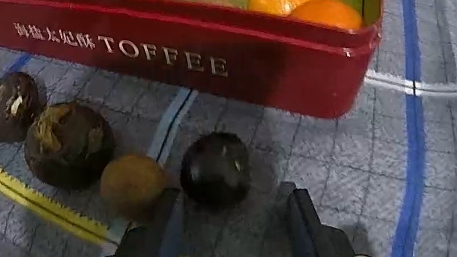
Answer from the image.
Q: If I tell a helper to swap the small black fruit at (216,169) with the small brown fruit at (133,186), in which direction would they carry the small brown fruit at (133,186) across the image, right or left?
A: Right
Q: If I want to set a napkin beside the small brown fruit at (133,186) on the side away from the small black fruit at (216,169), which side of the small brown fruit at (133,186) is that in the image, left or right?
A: Left
